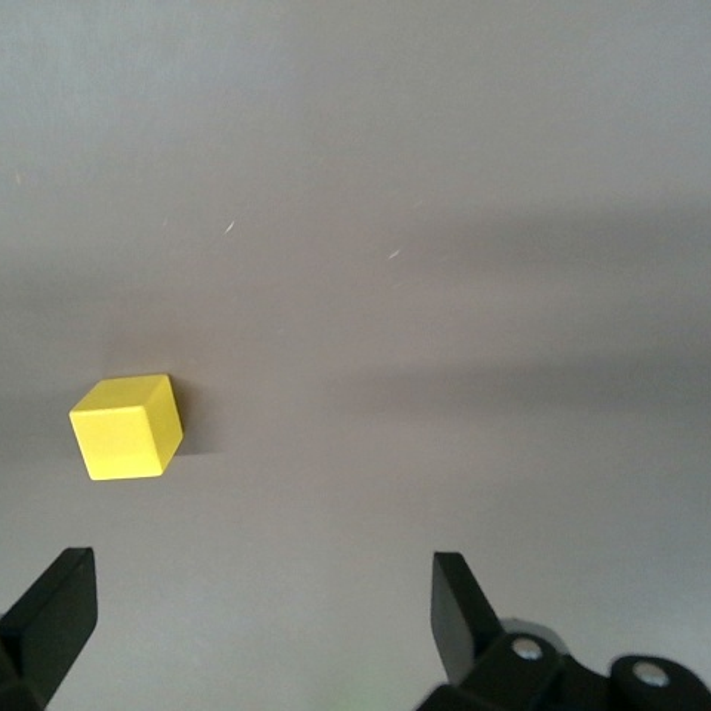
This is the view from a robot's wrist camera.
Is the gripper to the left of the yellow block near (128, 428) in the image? no
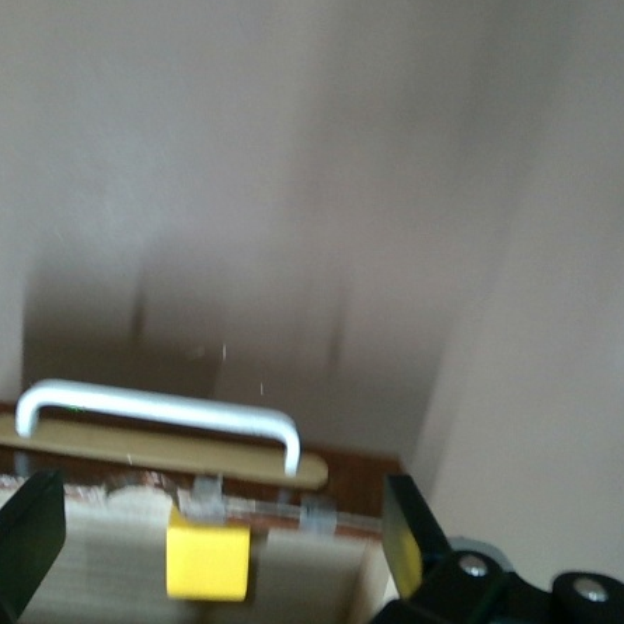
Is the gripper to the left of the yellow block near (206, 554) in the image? no
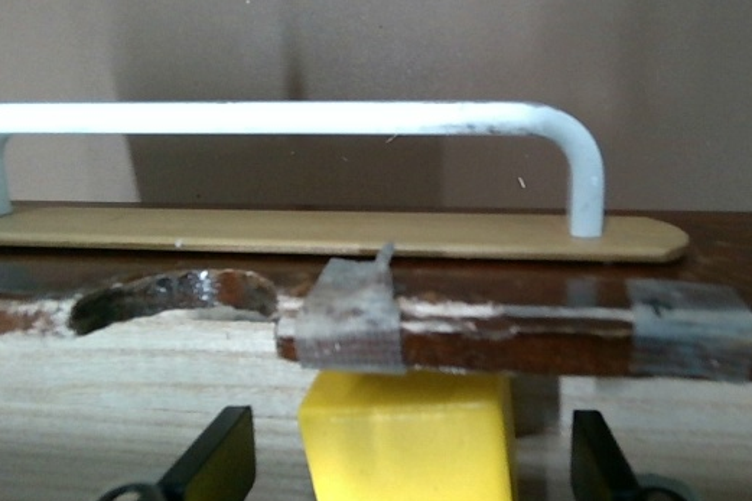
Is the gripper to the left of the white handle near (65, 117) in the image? no
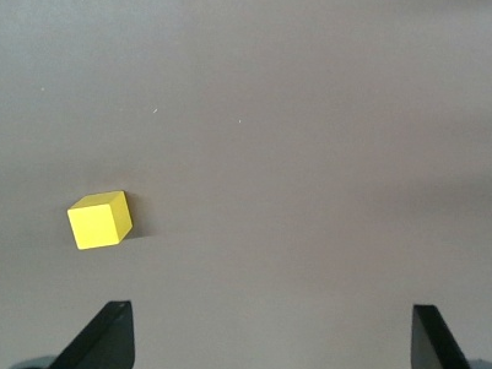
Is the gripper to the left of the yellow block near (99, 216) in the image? no
